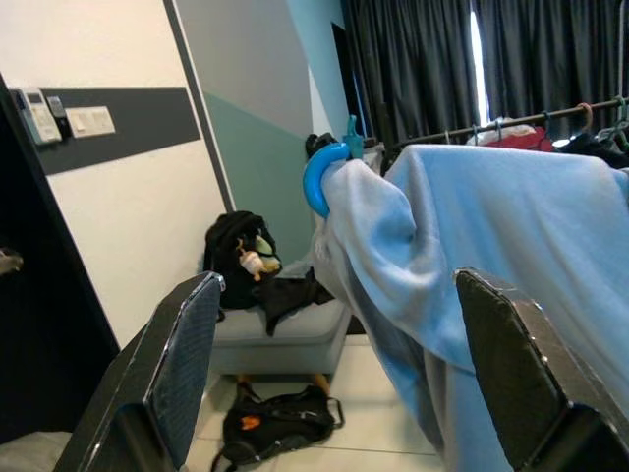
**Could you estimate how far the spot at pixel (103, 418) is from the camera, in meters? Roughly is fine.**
About 0.06 m

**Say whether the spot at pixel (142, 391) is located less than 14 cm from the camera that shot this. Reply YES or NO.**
YES

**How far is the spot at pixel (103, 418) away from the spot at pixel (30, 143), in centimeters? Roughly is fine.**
About 119 cm

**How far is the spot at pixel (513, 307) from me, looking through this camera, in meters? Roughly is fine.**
About 0.08 m

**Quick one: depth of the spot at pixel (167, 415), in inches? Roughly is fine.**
About 3 in

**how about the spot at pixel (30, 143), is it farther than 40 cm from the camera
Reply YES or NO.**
YES

